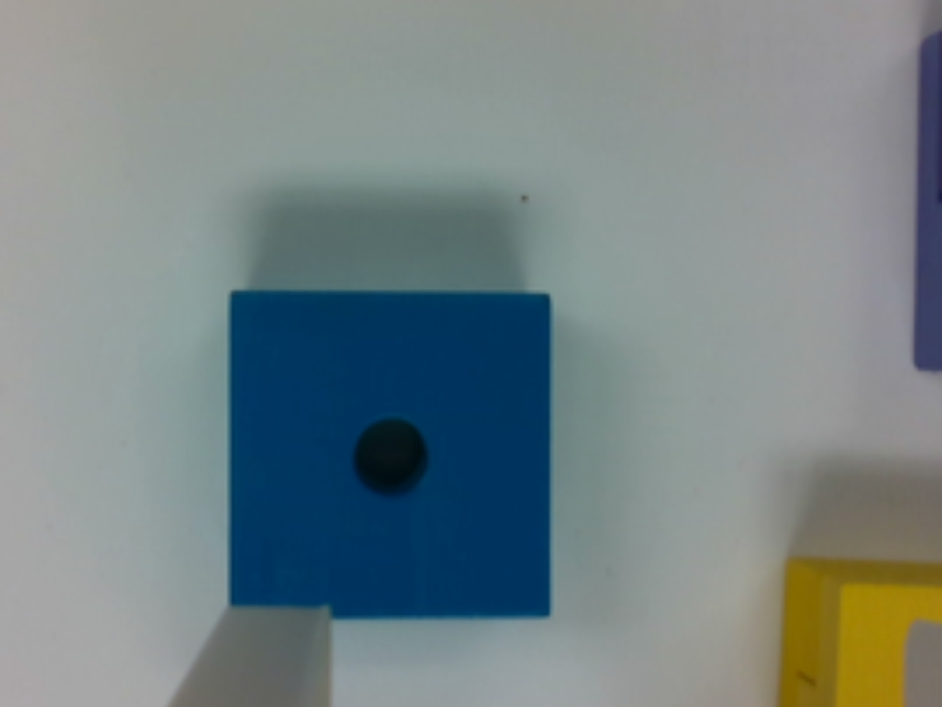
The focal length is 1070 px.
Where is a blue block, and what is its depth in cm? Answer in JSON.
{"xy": [449, 544], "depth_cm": 22.1}
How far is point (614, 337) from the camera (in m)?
0.25
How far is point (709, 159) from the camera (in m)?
0.25
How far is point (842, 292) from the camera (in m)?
0.25
